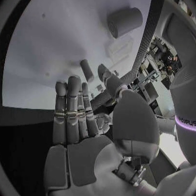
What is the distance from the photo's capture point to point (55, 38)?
67 millimetres

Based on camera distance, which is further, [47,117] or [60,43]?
[47,117]

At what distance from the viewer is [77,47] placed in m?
0.103

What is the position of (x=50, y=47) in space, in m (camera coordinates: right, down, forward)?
(-0.073, -0.061, 0.072)

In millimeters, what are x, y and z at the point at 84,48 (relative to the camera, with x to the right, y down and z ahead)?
(-27, -78, 112)

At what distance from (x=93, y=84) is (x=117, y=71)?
11.5 centimetres

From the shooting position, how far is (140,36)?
0.142m

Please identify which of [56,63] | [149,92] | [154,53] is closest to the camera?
[56,63]

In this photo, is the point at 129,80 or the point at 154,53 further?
the point at 154,53

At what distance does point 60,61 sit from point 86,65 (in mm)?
52

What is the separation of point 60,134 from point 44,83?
0.334 feet

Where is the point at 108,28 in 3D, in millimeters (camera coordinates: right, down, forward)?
(19, -106, 97)

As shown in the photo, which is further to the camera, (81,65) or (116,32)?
(81,65)

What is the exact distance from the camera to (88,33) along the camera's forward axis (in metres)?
0.090

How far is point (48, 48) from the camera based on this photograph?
0.234ft

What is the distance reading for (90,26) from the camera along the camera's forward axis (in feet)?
0.270

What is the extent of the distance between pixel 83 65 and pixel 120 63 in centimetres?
15.8

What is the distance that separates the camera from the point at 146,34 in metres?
0.144

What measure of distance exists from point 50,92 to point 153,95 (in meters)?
1.522

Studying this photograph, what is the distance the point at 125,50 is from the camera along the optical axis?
6.81 inches

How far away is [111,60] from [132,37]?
0.086 meters

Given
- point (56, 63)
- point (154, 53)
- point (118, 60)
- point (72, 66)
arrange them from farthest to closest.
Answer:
point (154, 53)
point (118, 60)
point (72, 66)
point (56, 63)

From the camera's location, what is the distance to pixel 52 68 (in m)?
0.102
